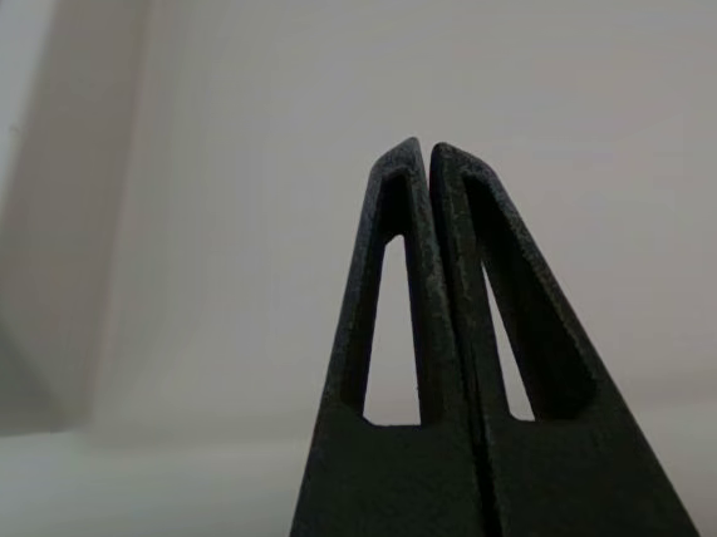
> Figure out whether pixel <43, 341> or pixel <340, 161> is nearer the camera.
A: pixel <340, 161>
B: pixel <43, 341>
B
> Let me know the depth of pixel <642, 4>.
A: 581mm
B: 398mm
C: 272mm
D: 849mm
C
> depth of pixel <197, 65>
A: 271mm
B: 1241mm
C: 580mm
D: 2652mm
A
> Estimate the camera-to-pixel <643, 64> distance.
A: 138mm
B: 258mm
B
